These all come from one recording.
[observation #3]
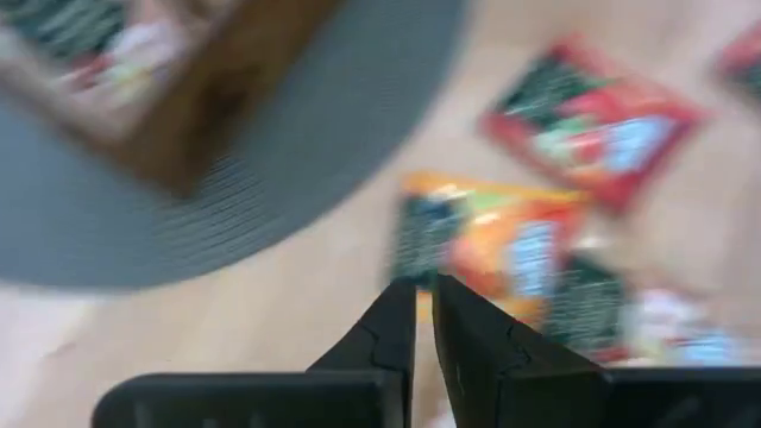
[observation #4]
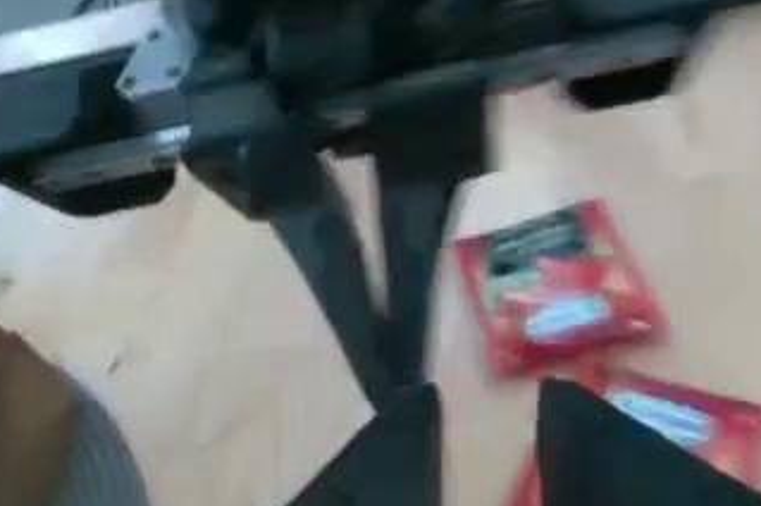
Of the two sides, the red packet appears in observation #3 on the right.
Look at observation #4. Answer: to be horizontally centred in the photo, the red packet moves left.
